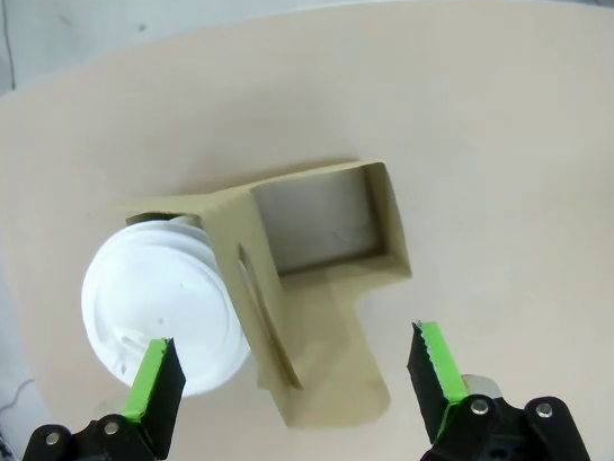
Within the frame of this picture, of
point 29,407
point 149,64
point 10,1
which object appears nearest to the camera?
point 149,64

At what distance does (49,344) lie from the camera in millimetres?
367

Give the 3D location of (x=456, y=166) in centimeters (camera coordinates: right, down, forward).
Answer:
(13.9, -5.9, 35.9)

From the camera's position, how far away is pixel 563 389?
0.394m

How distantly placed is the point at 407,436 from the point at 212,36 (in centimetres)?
44.6

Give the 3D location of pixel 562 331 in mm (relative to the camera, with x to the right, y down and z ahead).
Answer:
(285, 111, 383)

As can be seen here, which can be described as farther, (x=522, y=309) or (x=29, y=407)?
(x=29, y=407)

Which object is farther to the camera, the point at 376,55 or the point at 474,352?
the point at 474,352

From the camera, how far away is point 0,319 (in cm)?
125.8

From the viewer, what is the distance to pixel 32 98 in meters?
0.337

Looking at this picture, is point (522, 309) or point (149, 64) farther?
point (522, 309)

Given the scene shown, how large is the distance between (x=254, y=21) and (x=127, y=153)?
0.168 meters

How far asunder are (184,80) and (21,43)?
49.99 inches

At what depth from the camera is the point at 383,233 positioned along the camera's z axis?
1.174 ft

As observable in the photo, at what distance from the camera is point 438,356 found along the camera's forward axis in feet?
0.384

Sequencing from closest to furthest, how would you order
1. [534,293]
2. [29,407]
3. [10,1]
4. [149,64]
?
1. [149,64]
2. [534,293]
3. [10,1]
4. [29,407]

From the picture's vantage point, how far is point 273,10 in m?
1.077

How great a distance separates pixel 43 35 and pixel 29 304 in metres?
1.200

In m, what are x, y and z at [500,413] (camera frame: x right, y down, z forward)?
(0.052, 0.048, 0.093)

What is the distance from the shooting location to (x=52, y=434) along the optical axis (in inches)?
3.23

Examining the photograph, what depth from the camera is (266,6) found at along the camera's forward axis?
3.520ft

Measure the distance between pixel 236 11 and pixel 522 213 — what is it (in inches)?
40.79

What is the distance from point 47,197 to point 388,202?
0.324 m
